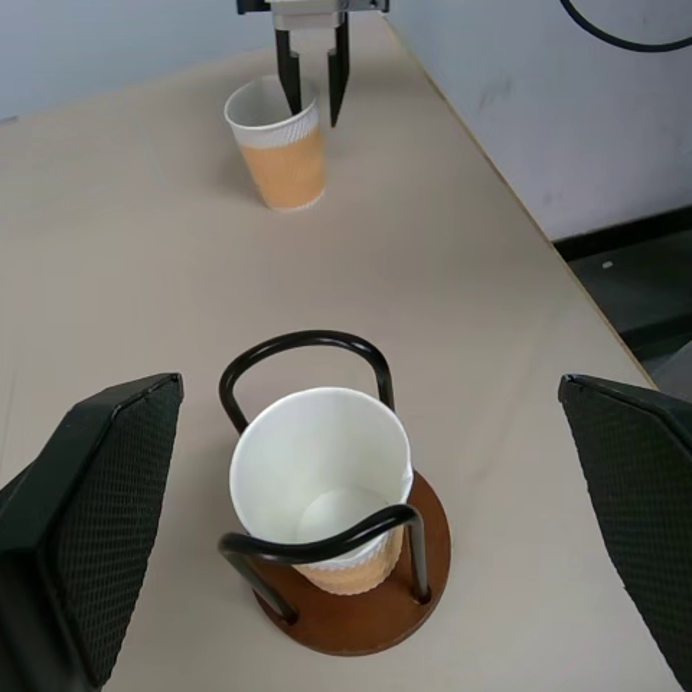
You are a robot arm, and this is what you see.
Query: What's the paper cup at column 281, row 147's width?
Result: roughly 5.9 centimetres
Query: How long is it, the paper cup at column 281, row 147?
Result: roughly 10.6 centimetres
